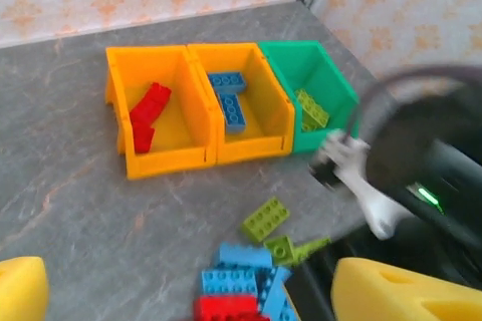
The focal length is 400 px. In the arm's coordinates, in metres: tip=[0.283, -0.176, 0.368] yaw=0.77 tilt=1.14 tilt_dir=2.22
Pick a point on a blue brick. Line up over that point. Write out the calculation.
Blue brick: at (217, 281)
Spot straight below the gripper: below the picture
Error right in the picture ≈ 0.119 m
Error up in the picture ≈ 0.111 m
Picture right, in the arm's axes = (cos(yaw), sin(yaw)) = (cos(0.77), sin(0.77)) = (0.718, 0.696)
Picture up, in the arm's axes = (-sin(yaw), cos(yaw)) = (-0.696, 0.718)
Move = error right × picture right + error up × picture up = 0.119 × (0.718, 0.696) + 0.111 × (-0.696, 0.718) = (0.008, 0.163) m
Goal = tip + move = (0.283, -0.176) + (0.008, 0.163) = (0.291, -0.013) m
Length of the move = √(0.008² + 0.163²) = 0.163 m
Lined up before moving (within 0.02 m)? 0.163 ≥ 0.02, so no
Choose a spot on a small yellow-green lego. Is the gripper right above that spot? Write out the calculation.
Small yellow-green lego: at (271, 214)
Spot straight below the gripper: below the picture
Error right in the picture ≈ 0.196 m
Error up in the picture ≈ 0.204 m
Picture right, in the arm's axes = (cos(yaw), sin(yaw)) = (cos(0.77), sin(0.77)) = (0.718, 0.696)
Picture up, in the arm's axes = (-sin(yaw), cos(yaw)) = (-0.696, 0.718)
Move = error right × picture right + error up × picture up = 0.196 × (0.718, 0.696) + 0.204 × (-0.696, 0.718) = (-0.001, 0.283) m
Goal = tip + move = (0.283, -0.176) + (-0.001, 0.283) = (0.282, 0.107) m
Length of the move = √((-0.001)² + 0.283²) = 0.283 m
Lined up (within 0.02 m)? 0.283 ≥ 0.02, so no
